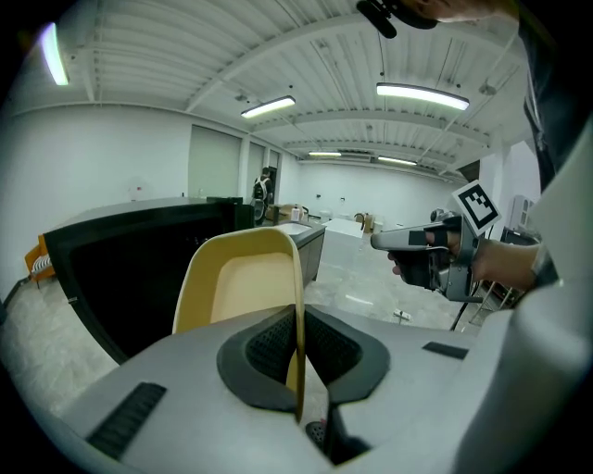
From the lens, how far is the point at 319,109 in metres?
2.39

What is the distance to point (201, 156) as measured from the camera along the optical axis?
272.9 cm

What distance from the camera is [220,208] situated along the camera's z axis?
0.30 m

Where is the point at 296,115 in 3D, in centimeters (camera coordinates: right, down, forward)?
(-0.9, -288.5, 271.8)

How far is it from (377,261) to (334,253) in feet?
3.43

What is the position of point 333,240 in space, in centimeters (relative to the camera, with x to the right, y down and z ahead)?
(59.0, 7.0, 226.4)

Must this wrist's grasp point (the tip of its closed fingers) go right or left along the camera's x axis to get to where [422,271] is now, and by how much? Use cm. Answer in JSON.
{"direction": "right", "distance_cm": 17.5}

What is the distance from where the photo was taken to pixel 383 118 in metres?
1.93

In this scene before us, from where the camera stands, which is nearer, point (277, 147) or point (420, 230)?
point (420, 230)

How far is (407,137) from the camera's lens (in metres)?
2.55

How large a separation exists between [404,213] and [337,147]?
128.28 inches

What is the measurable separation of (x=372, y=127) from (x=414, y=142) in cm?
126.9

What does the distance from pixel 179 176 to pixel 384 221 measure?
20.361ft

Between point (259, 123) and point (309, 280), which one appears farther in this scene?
point (259, 123)

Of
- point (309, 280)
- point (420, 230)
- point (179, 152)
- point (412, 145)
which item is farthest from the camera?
point (412, 145)

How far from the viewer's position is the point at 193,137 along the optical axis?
238.3cm

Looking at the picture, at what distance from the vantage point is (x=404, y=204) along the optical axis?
419.2 cm

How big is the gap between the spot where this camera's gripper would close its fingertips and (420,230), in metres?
0.17

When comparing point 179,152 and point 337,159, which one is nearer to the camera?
point 179,152

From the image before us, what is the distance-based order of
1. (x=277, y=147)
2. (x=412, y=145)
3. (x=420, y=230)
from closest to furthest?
(x=420, y=230)
(x=412, y=145)
(x=277, y=147)

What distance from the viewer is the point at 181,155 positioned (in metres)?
2.26

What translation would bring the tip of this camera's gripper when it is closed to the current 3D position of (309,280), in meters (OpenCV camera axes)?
(0.140, 0.465, 1.483)

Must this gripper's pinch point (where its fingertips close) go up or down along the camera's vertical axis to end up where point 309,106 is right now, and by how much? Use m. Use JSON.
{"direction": "up", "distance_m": 2.772}

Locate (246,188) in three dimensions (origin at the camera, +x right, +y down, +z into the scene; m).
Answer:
(-1.613, -1.502, 4.124)

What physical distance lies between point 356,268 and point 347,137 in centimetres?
376.7

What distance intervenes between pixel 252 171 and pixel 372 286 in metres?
4.55

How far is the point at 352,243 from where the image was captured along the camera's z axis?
2.14m
